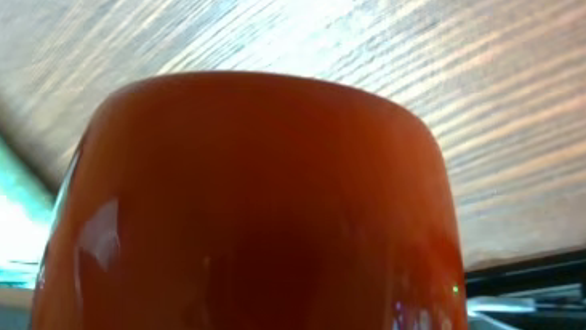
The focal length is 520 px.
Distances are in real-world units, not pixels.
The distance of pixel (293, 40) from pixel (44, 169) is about 5.6 in.
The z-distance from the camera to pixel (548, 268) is 12.8 in.
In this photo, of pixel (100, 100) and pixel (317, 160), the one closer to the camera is pixel (317, 160).
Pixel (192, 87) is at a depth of 2.7 in.
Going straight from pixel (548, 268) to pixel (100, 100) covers 10.9 in.
